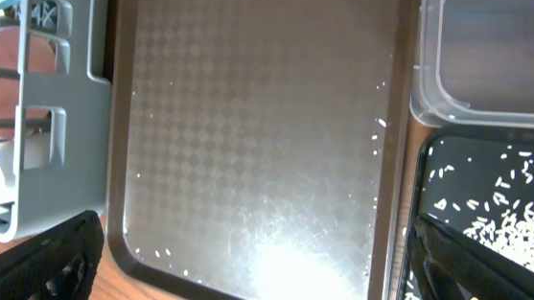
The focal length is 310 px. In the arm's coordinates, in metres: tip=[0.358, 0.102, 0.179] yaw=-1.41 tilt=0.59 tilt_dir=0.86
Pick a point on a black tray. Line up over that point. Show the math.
Black tray: pixel (431, 160)
Going straight down, the gripper lands at: (338, 170)
Gap right in the picture ≈ 0.070 m
Gap up in the picture ≈ 0.012 m
Picture right, in the arm's axes = (cos(yaw), sin(yaw)) = (cos(-1.41), sin(-1.41)) = (0.160, -0.987)
Picture up, in the arm's axes = (-sin(yaw), cos(yaw)) = (0.987, 0.160)
Move = gap right · picture right + gap up · picture up = 0.070 · (0.160, -0.987) + 0.012 · (0.987, 0.160) = (0.023, -0.067) m
New position = tip + move = (0.358, 0.102) + (0.023, -0.067) = (0.381, 0.035) m
Length of the move = √(0.023² + (-0.067)²) = 0.071 m
Lined up before the move (within 0.02 m)? 0.071 ≥ 0.02, so no
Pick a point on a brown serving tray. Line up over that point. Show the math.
Brown serving tray: pixel (254, 99)
Going straight down, the gripper lands at: (338, 170)
Gap right in the picture ≈ -0.078 m
Gap up in the picture ≈ 0.063 m
Picture right, in the arm's axes = (cos(yaw), sin(yaw)) = (cos(-1.41), sin(-1.41)) = (0.160, -0.987)
Picture up, in the arm's axes = (-sin(yaw), cos(yaw)) = (0.987, 0.160)
Move = gap right · picture right + gap up · picture up = -0.078 · (0.160, -0.987) + 0.063 · (0.987, 0.160) = (0.050, 0.087) m
New position = tip + move = (0.358, 0.102) + (0.050, 0.087) = (0.408, 0.189) m
Length of the move = √(0.050² + 0.087²) = 0.100 m
Lined up before the move (within 0.02 m)? 0.100 ≥ 0.02, so no
